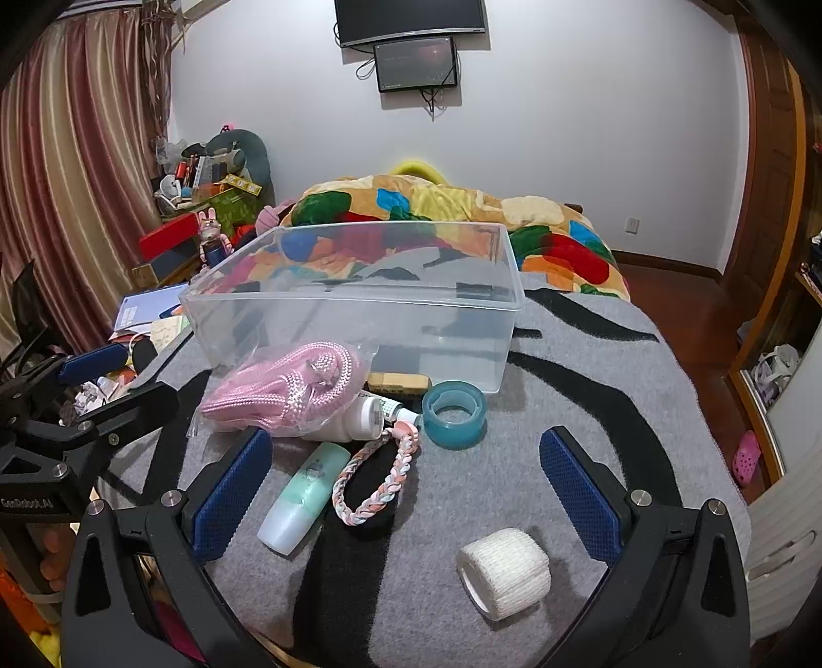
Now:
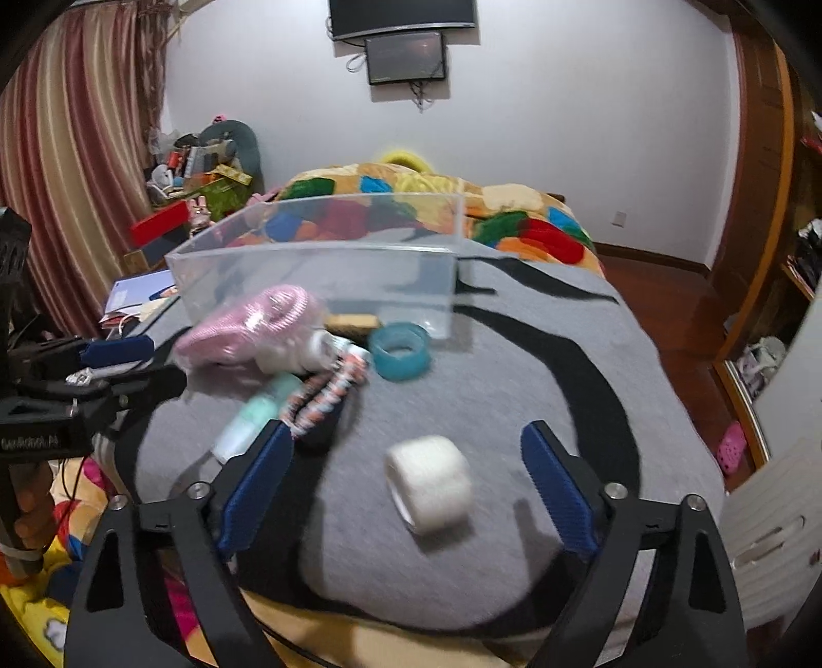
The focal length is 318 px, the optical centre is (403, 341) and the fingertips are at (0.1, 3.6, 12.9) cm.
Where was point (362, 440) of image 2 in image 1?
[423, 520]
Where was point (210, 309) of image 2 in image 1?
[232, 353]
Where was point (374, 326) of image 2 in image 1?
[424, 386]
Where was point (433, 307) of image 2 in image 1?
[478, 355]
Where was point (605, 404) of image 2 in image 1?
[655, 462]
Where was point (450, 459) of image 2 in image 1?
[531, 558]
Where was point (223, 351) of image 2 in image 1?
[259, 422]
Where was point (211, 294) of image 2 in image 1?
[230, 334]
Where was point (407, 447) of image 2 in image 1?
[485, 545]
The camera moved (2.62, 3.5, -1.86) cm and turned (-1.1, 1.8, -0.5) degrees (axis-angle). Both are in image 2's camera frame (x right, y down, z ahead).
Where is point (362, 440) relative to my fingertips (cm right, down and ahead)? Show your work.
In image 1: (423, 520)
Lens distortion: too large to triangulate
Depth by eye ≈ 16.4 cm
Right of the camera ≈ -2.2 cm
Down from the camera ≈ 5.3 cm
From the fingertips = (right, down, depth) − fingertips = (-2.2, 5.3, 16.4) − (0.1, 3.6, 12.9) = (-2.3, 1.7, 3.5) cm
Between the fingers? no
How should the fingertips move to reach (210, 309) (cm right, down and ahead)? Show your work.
In image 1: (232, 353)
Lens distortion: too large to triangulate
Depth by eye ≈ 25.9 cm
Right of the camera ≈ -18.1 cm
Down from the camera ≈ -3.1 cm
From the fingertips = (right, down, depth) − fingertips = (-18.1, -3.1, 25.9) − (0.1, 3.6, 12.9) = (-18.2, -6.7, 13.0) cm
Between the fingers? no
